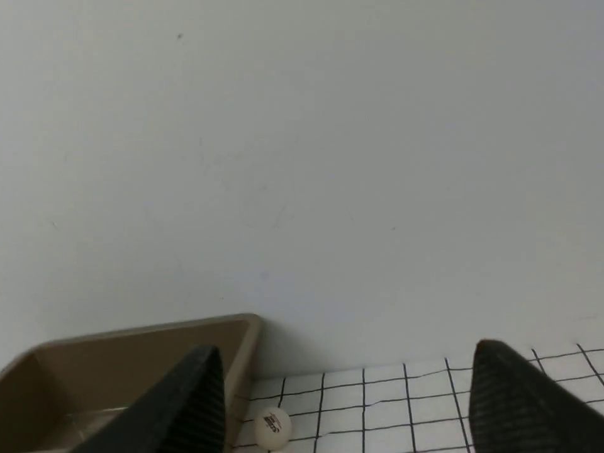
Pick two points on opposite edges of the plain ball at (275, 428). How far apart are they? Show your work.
True span ~ 3.6 cm
Endpoints: (254, 428), (291, 428)
Apparent span = 291 - 254 = 37 px
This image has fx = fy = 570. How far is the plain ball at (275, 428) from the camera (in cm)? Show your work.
Depth = focal length * true span / apparent span = 570 * 3.6 / 37 = 55.5 cm
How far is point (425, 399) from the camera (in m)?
0.609
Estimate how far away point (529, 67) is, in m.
0.540
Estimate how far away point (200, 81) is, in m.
0.570
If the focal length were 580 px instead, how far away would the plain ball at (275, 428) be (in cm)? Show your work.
Depth = focal length * true span / apparent span = 580 * 3.6 / 37 = 56.4 cm
